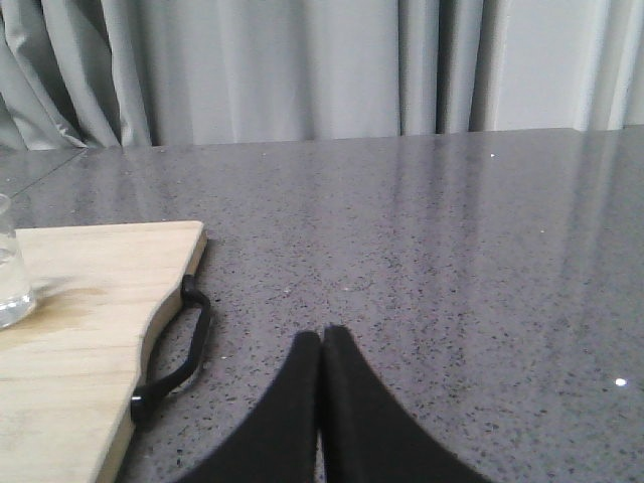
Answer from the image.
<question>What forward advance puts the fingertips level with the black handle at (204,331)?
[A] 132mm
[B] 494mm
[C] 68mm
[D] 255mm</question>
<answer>A</answer>
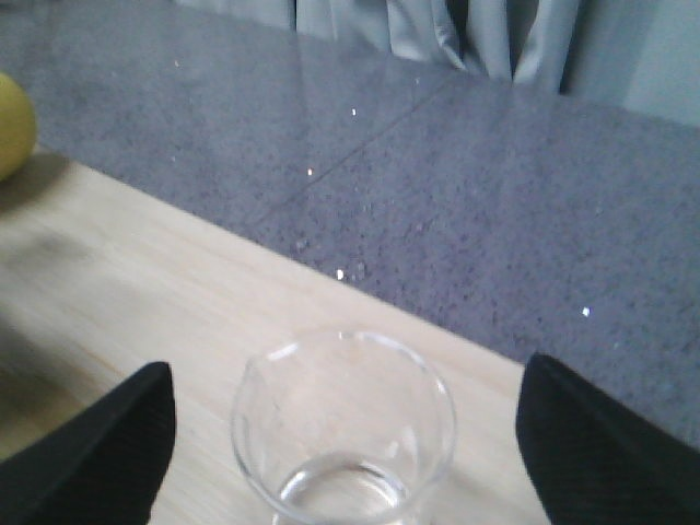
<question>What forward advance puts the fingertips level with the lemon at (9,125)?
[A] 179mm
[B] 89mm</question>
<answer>A</answer>
